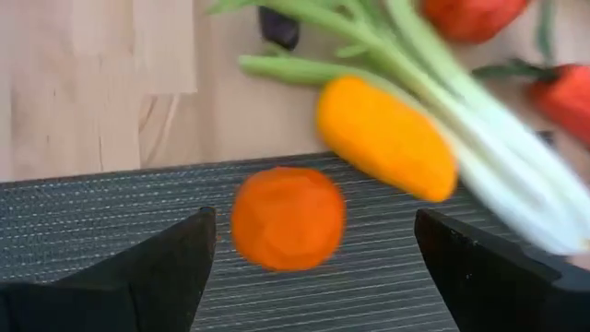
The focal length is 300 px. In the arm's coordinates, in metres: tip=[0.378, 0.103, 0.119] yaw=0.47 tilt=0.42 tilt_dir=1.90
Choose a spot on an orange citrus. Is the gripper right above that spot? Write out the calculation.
Orange citrus: at (288, 217)
Going straight down, the gripper lands at: (302, 206)
Offset right in the picture ≈ -0.009 m
Offset up in the picture ≈ -0.007 m
Picture right, in the arm's axes = (cos(yaw), sin(yaw)) = (cos(0.47), sin(0.47)) = (0.892, 0.453)
Picture up, in the arm's axes = (-sin(yaw), cos(yaw)) = (-0.453, 0.892)
Move = offset right * picture right + offset up * picture up = -0.009 * (0.892, 0.453) + (-0.007) * (-0.453, 0.892) = (-0.005, -0.010) m
Goal = tip + move = (0.378, 0.103) + (-0.005, -0.010) = (0.373, 0.093) m
Distance to move = sqrt((-0.005)^2 + (-0.010)^2) = 0.011 m
Lined up (within 0.02 m)? 0.011 < 0.02, so yes
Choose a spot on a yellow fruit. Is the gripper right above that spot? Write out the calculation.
Yellow fruit: at (387, 138)
Going straight down, the gripper lands at: (302, 206)
Offset right in the picture ≈ 0.059 m
Offset up in the picture ≈ 0.044 m
Picture right, in the arm's axes = (cos(yaw), sin(yaw)) = (cos(0.47), sin(0.47)) = (0.892, 0.453)
Picture up, in the arm's axes = (-sin(yaw), cos(yaw)) = (-0.453, 0.892)
Move = offset right * picture right + offset up * picture up = 0.059 * (0.892, 0.453) + 0.044 * (-0.453, 0.892) = (0.033, 0.066) m
Goal = tip + move = (0.378, 0.103) + (0.033, 0.066) = (0.411, 0.169) m
Distance to move = sqrt(0.033^2 + 0.066^2) = 0.074 m
Lined up (within 0.02 m)? 0.074 >= 0.02, so no
